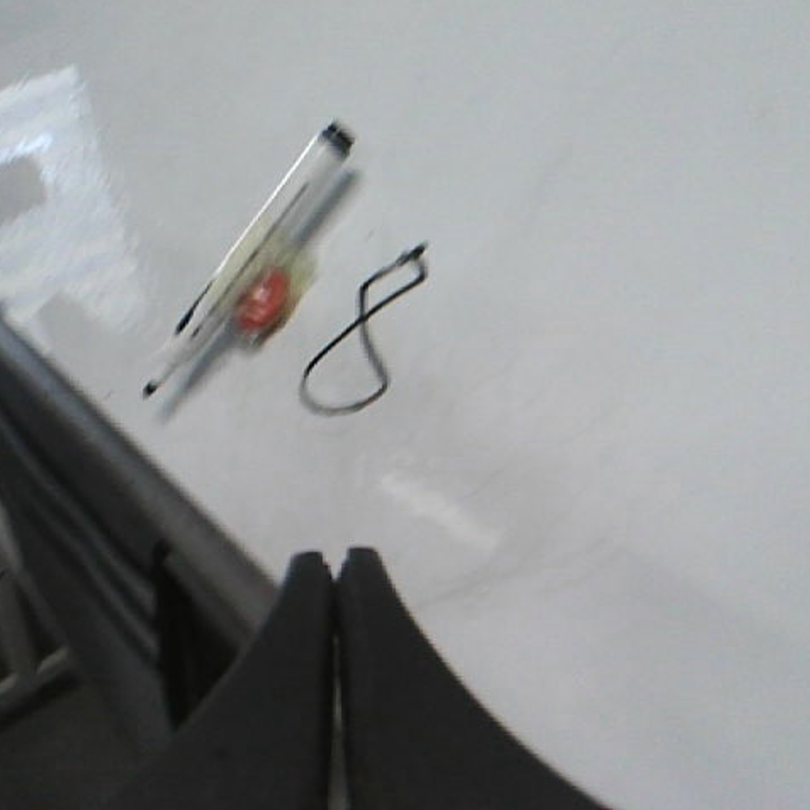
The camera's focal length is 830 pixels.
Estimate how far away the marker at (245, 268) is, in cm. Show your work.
Real size: about 14.8 cm
Edge pixels: (155, 391), (347, 132)
Size in the image = sqrt((347 - 155)^2 + (391 - 132)^2) = 322 px
Depth = focal length * real size / size in the image = 830 * 14.8 / 322 = 38.1 cm
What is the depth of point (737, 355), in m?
0.23
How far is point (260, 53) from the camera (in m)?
0.42
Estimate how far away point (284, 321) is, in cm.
35.2
